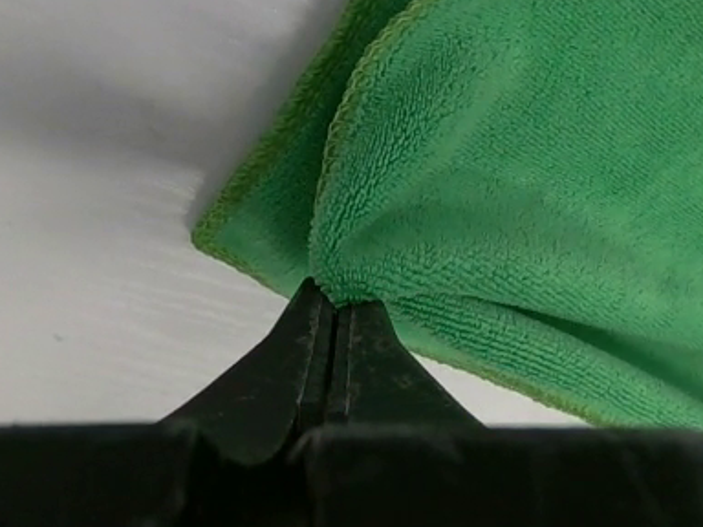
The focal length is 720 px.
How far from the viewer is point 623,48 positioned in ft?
0.518

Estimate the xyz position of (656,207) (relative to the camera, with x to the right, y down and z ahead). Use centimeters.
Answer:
(8.4, -1.5, 19.4)

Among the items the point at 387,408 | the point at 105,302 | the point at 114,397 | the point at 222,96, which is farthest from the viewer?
the point at 114,397

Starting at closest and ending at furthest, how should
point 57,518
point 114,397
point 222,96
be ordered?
point 57,518
point 222,96
point 114,397

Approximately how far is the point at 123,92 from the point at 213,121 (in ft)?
0.062

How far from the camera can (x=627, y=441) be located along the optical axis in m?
0.034

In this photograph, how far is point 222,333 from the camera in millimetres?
189

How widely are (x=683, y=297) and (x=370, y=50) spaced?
0.136 m

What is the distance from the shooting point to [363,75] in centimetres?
13.9

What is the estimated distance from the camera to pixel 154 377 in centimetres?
19.3

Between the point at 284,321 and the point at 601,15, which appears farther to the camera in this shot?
the point at 601,15

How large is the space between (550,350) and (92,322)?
0.373 ft

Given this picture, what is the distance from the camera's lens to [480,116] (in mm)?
154

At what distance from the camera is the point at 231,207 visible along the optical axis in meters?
0.161

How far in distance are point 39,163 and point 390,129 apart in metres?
0.071

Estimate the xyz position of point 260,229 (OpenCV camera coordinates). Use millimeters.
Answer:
(-21, -8, 166)

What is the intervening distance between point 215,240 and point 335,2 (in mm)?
61

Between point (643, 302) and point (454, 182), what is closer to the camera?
point (454, 182)

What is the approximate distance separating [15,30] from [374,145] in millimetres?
70

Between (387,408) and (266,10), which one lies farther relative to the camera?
(266,10)

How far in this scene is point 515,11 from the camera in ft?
0.469

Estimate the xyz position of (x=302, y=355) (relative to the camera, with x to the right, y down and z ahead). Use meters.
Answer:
(-0.007, 0.013, 0.100)

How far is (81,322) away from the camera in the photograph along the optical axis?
17.4cm
